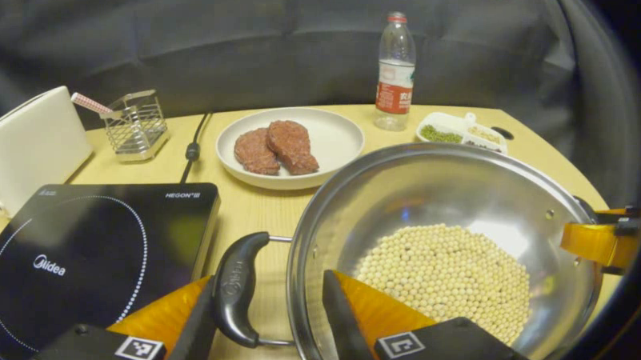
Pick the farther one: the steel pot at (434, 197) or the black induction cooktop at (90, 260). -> steel pot
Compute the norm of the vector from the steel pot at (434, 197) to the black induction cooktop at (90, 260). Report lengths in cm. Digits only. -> 31.8
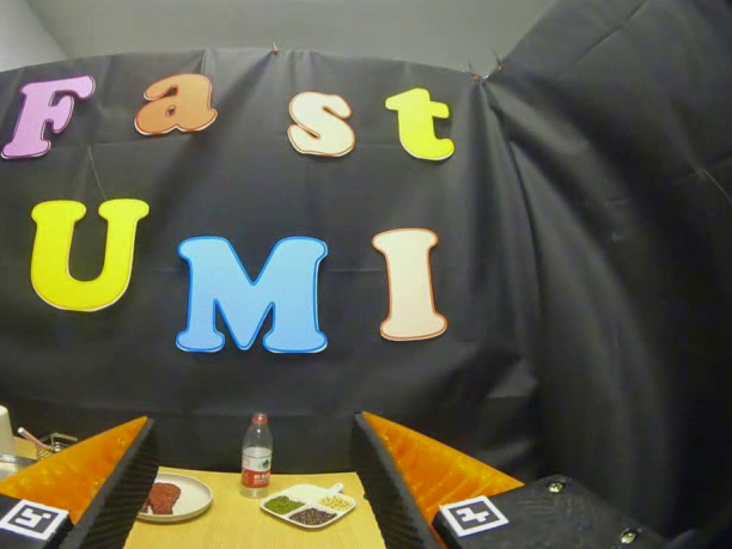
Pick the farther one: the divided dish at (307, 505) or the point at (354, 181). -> point at (354, 181)
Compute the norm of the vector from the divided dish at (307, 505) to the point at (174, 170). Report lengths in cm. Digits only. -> 94.0
